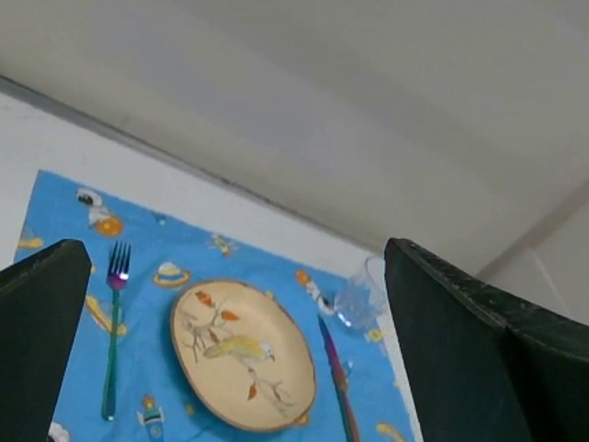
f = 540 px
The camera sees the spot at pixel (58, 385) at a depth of 12.7 centimeters.
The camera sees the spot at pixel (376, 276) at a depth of 87.3 centimeters.
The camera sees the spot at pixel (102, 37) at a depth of 70.9 centimeters.
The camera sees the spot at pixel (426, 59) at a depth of 81.2 centimeters.
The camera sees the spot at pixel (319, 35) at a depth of 75.7 centimeters.
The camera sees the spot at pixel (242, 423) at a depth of 57.0 centimeters.
